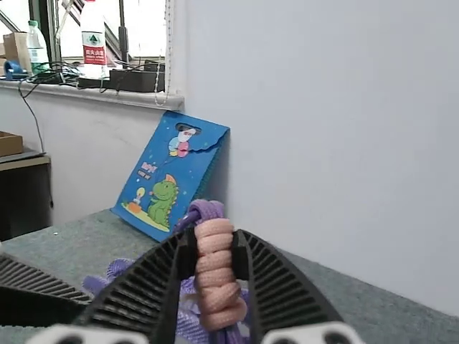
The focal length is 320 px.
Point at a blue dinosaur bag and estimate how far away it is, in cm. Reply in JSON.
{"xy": [169, 175], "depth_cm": 68.0}
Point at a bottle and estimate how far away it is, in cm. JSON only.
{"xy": [91, 21], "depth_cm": 95.2}
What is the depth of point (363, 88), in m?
0.490
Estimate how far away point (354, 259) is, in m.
0.551
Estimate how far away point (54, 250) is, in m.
0.589
